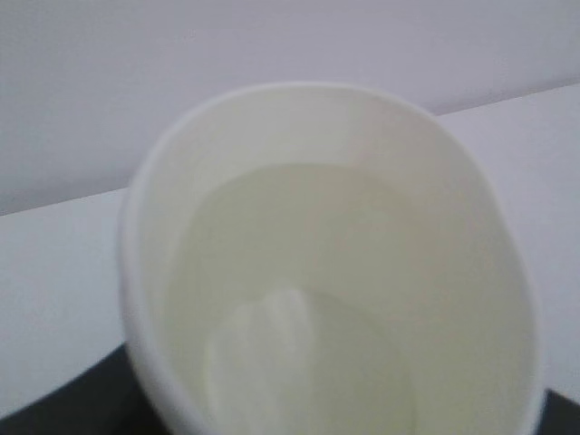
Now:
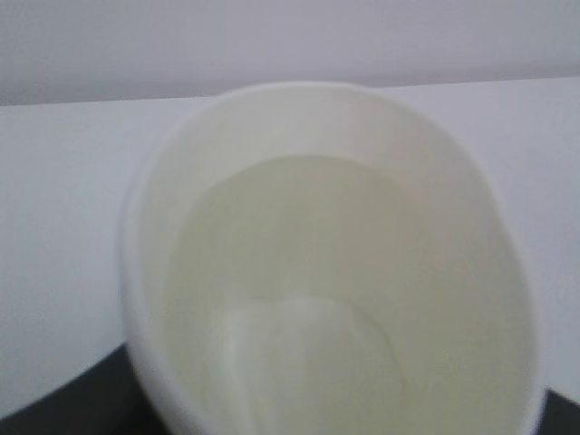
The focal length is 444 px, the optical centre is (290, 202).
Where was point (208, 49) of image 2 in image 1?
[79, 152]
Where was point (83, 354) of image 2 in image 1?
out of view
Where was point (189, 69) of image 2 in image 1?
[63, 172]
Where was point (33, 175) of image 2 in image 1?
out of view
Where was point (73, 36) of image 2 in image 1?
out of view
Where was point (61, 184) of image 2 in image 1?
out of view
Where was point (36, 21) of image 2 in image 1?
out of view
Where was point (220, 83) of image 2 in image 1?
[98, 178]
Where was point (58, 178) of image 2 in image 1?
out of view
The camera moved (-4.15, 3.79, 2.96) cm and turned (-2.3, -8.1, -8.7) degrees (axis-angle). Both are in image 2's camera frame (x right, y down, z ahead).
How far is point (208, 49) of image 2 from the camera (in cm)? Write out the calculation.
Same point in image 1: (79, 152)
Lens distortion: small
Corrected for the turn = (79, 152) rotated by (2.3, 8.1, 8.7) degrees = (161, 112)
Shift in y = 112 - 49 = 63 px
Pixels from centre = 112 - 202 = -90 px
Depth = (focal length * move down - pixels from centre * move ahead) / shift = (444 * 3.79 - (-90) * 2.96) / 63 = (1682.76 - (-266.4)) / 63 = 1949.16 / 63 = 30.9 cm
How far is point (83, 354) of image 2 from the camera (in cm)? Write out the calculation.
Same point in image 1: out of view, so can't triangulate
Depth ≈ 16.0 cm
